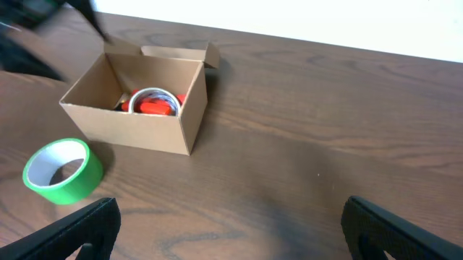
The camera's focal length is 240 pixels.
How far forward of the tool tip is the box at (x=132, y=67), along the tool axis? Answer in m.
0.382 m
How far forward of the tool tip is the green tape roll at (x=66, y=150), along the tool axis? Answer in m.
0.254 m
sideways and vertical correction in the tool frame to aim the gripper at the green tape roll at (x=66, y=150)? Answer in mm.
left by 264 mm and down by 117 mm
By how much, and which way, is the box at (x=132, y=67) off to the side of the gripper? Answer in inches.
left by 7.4 in
